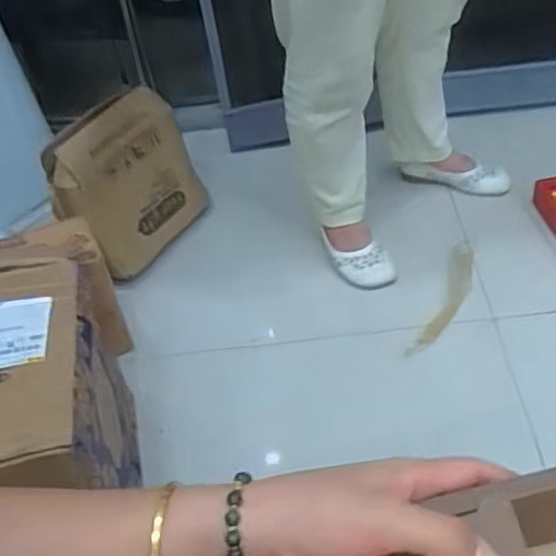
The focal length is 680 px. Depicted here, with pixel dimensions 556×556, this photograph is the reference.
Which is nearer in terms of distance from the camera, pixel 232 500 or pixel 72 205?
pixel 232 500

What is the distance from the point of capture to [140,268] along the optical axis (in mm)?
1484

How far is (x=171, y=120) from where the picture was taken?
4.886 ft

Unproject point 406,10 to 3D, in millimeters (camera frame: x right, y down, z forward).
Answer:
(226, -465, 1199)

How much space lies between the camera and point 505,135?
1817 mm

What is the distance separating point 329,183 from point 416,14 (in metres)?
0.331

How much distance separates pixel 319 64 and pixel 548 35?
1.184 metres

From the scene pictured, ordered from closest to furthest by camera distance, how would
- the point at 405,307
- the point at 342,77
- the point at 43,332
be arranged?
the point at 43,332
the point at 342,77
the point at 405,307

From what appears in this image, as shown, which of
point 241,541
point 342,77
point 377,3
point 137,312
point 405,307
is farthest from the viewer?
point 137,312

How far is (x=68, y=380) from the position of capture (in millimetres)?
819

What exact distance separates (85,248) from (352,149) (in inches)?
19.71

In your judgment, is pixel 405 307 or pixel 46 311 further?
pixel 405 307

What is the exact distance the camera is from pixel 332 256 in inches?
53.93

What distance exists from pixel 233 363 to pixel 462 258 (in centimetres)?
51.4

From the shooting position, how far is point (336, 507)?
1.090ft

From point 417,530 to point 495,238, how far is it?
1145mm

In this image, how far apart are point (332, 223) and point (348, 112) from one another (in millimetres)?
292

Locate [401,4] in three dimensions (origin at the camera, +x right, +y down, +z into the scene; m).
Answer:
(0.215, -0.471, 1.190)

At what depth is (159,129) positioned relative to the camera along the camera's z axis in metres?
1.473

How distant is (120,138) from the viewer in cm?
136.8

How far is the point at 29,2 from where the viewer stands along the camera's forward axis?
69.84 inches

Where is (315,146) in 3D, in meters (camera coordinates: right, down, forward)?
(0.069, -0.234, 1.224)

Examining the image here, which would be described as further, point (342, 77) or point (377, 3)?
point (342, 77)
